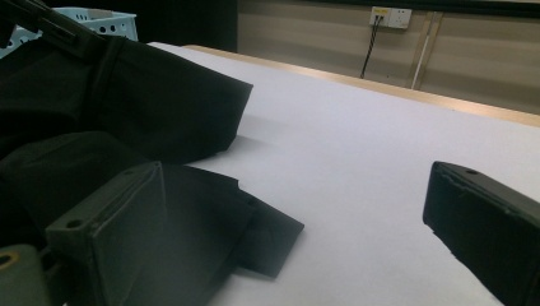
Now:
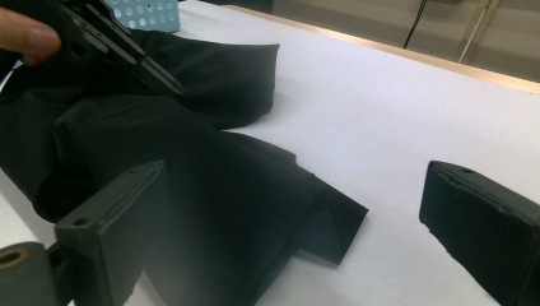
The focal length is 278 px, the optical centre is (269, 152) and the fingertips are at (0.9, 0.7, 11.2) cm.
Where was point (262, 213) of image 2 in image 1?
[203, 236]
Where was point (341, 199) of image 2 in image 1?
[279, 217]
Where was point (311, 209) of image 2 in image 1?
[250, 229]
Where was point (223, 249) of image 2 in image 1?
[165, 273]
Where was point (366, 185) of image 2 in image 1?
[305, 202]
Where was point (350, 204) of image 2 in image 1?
[287, 221]
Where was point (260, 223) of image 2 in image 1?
[200, 246]
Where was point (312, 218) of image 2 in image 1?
[251, 237]
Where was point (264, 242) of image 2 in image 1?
[203, 263]
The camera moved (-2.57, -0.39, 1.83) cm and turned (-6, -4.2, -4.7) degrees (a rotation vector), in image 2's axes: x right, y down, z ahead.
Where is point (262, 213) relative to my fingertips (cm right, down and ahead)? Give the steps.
In image 1: (203, 236)
Lens distortion: small
With the camera's turn undone = (203, 236) rotated by (6, 4.2, 4.7) degrees = (220, 200)
Parallax in x = 220 − 262 = -42 px
Pixels from centre = 220 − 269 = -49 px
Depth = (focal length × move right − pixels from centre × move ahead) ÷ parallax = (278 × (-2.57) − (-49) × 1.83) ÷ (-42) = (-714.46 − (-89.67)) ÷ (-42) = -624.79 ÷ (-42) = 14.9 cm
Right of the camera = (x − centre x) × depth ÷ focal length = (262 − 269) × 14.9 ÷ 278 = -0.4 cm
Down from the camera = (y − centre y) × depth ÷ focal length = (213 − 152) × 14.9 ÷ 278 = 3.3 cm
From the fingertips = (right, down, depth) − fingertips = (-0.4, 3.3, 14.9) − (0.9, 0.7, 11.2) = (-1.3, 2.6, 3.7) cm
Between the fingers? no
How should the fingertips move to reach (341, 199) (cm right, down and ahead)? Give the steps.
In image 1: (279, 217)
Lens distortion: small
With the camera's turn undone = (279, 217) rotated by (6, 4.2, 4.7) degrees = (295, 189)
Parallax in x = 295 − 341 = -46 px
Pixels from centre = 295 − 269 = 26 px
Depth = (focal length × move right − pixels from centre × move ahead) ÷ parallax = (278 × (-2.57) − 26 × 1.83) ÷ (-46) = (-714.46 − 47.58) ÷ (-46) = -762.04 ÷ (-46) = 16.6 cm
Right of the camera = (x − centre x) × depth ÷ focal length = (341 − 269) × 16.6 ÷ 278 = 4.3 cm
Down from the camera = (y − centre y) × depth ÷ focal length = (199 − 152) × 16.6 ÷ 278 = 2.8 cm
From the fingertips = (right, down, depth) − fingertips = (4.3, 2.8, 16.6) − (0.9, 0.7, 11.2) = (3.4, 2.1, 5.4) cm
Between the fingers? no
